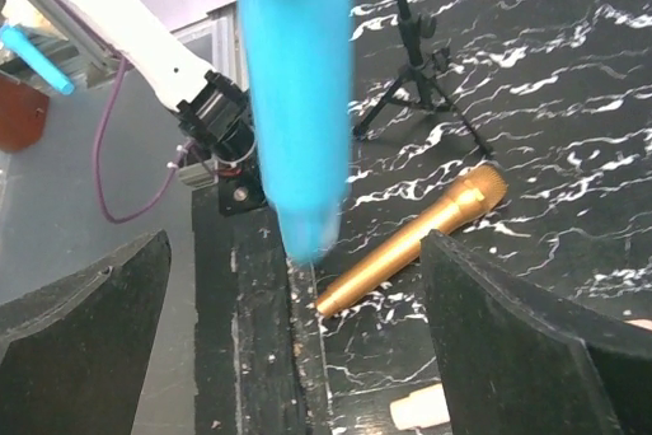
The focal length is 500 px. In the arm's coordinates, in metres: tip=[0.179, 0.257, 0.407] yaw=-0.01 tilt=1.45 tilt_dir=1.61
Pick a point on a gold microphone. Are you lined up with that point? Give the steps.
Gold microphone: pixel (477, 192)
Spot straight below the gripper: (442, 413)
Offset right in the image ≈ 0.069 m
Offset up in the image ≈ 0.196 m
Image right, in the arm's axes = (cos(yaw), sin(yaw)) = (cos(-0.01), sin(-0.01)) = (1.000, -0.010)
Image up, in the arm's axes = (-sin(yaw), cos(yaw)) = (0.010, 1.000)
Move = offset right × image right + offset up × image up = 0.069 × (1.000, -0.010) + 0.196 × (0.010, 1.000) = (0.071, 0.195) m
Target = tip + move = (0.179, 0.257) + (0.071, 0.195) = (0.250, 0.452) m
Length of the move = √(0.071² + 0.195²) = 0.208 m
Lined up (within 0.02 m)? 0.208 ≥ 0.02, so no
